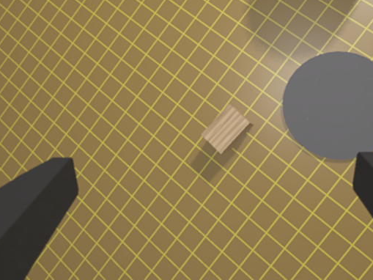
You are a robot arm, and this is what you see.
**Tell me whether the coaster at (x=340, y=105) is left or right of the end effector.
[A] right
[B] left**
[A] right

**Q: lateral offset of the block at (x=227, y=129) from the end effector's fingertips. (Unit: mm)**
11 millimeters to the right.

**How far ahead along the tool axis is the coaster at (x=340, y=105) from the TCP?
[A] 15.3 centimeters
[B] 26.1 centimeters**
[A] 15.3 centimeters

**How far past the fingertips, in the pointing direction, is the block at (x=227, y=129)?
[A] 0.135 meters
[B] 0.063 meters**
[A] 0.135 meters

